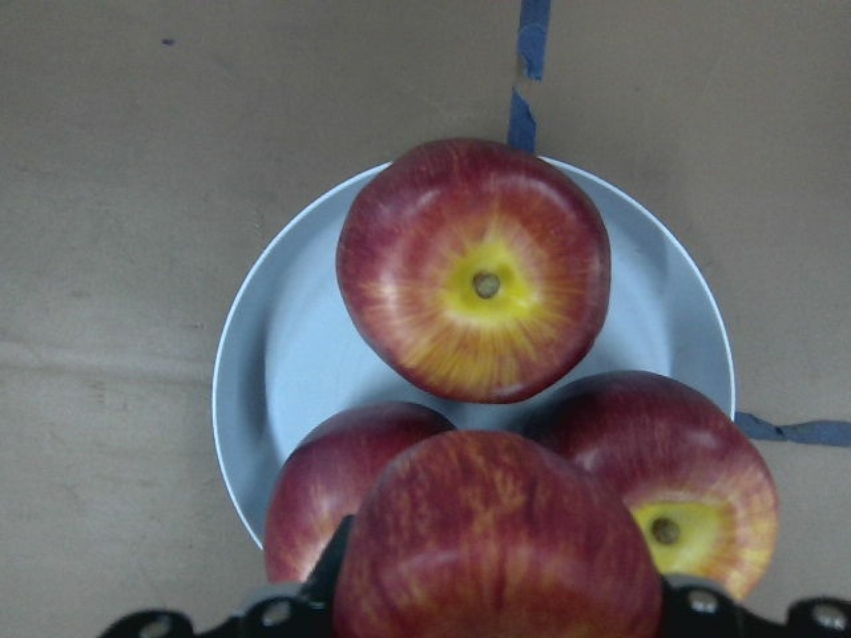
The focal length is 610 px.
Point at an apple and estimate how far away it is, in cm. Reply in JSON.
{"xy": [474, 259], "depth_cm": 15.9}
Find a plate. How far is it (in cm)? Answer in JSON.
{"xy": [294, 362], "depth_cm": 22.6}
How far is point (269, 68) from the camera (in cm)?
21.6
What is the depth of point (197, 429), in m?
0.24
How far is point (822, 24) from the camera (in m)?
0.21
